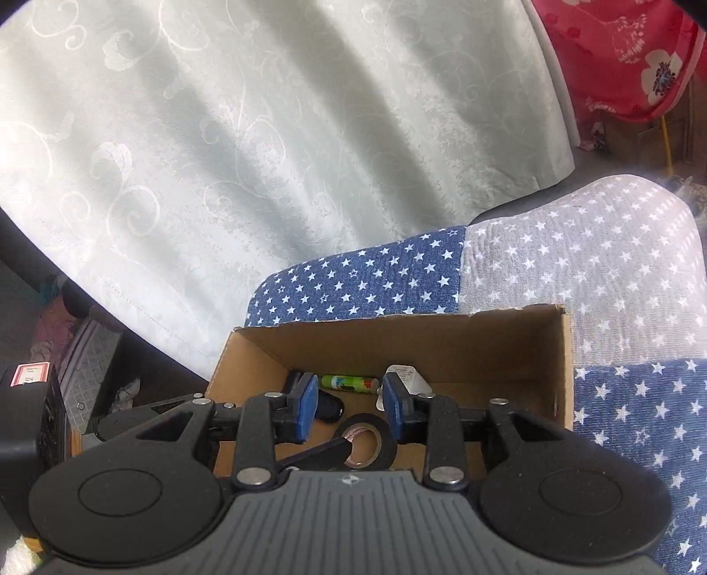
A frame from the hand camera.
Could you tell me how far apart the box located at (398, 341) and the pale curtain located at (265, 133) really are? I need it in mm. Digits only.
Answer:
416
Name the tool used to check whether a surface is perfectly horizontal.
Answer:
A spirit level
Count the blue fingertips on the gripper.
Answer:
There are two blue fingertips on the gripper.
Tell me how far into the scene the tape roll located at (385, 451) sits, measured from the camera. I need it in mm. Digits only.
Answer:
268
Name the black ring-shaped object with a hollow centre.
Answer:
A roll of tape
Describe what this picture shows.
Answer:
A black gripper reaches over an open cardboard box holding a few small items, with star-patterned fabric and a pale patterned curtain behind it.
Has point (217, 182) got more than 300 mm of space between it and the camera? True or false?
Answer:
True
Is the box located at (398, 341) more in the foreground than the pale curtain located at (265, 133)? True or false?
Answer:
True
